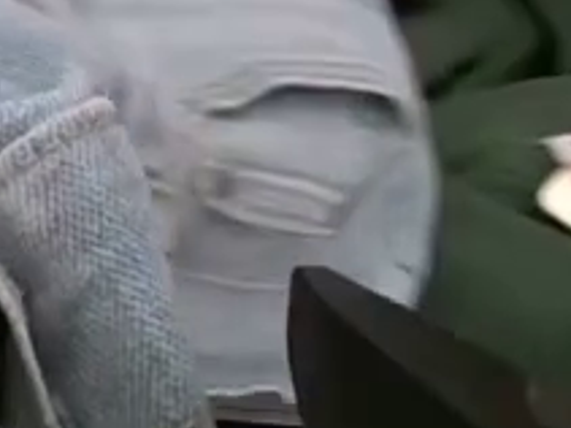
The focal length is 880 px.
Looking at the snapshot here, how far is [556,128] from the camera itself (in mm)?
334

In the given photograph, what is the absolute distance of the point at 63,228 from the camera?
0.360 ft

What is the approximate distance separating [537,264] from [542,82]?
0.281ft

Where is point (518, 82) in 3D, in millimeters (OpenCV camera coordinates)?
(85, -51, 367)

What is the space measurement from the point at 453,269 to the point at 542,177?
50 mm

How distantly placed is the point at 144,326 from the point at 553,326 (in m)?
0.20

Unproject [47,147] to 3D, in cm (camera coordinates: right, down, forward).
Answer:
(-3.1, -0.9, 11.0)

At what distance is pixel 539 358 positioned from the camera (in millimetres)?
287

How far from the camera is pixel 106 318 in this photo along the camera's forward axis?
0.11m

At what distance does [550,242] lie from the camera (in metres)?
0.30

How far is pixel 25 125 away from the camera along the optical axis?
0.11 metres

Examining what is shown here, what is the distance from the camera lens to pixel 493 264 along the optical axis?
0.966 ft

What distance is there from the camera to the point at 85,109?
114 millimetres

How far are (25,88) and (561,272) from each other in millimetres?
214

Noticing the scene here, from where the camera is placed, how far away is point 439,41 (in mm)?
364

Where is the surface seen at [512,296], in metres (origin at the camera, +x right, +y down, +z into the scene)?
(0.065, 0.025, 0.290)
